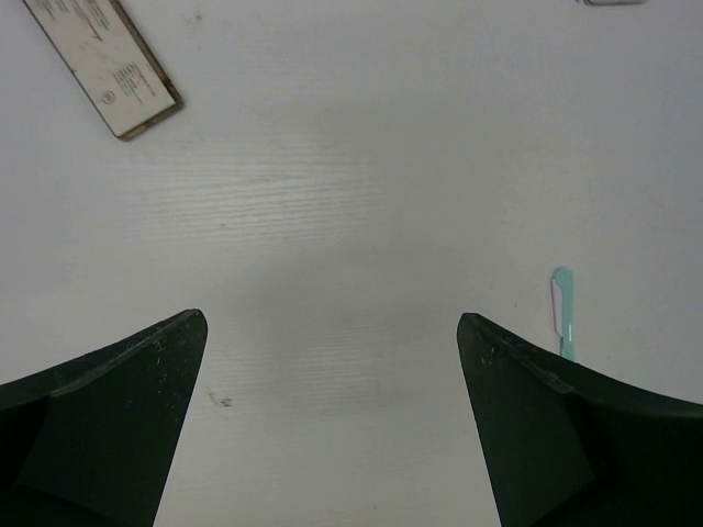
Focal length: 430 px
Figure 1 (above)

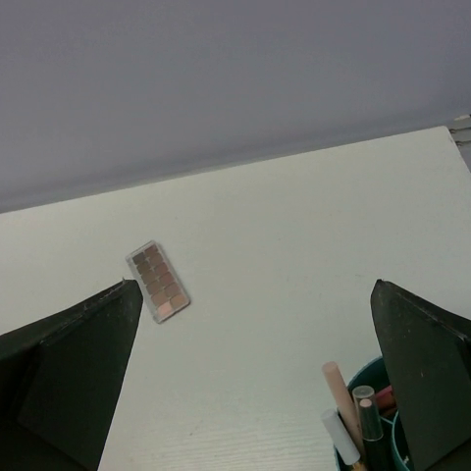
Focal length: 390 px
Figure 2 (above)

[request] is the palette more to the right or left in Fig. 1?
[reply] left
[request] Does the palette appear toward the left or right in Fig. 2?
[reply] left
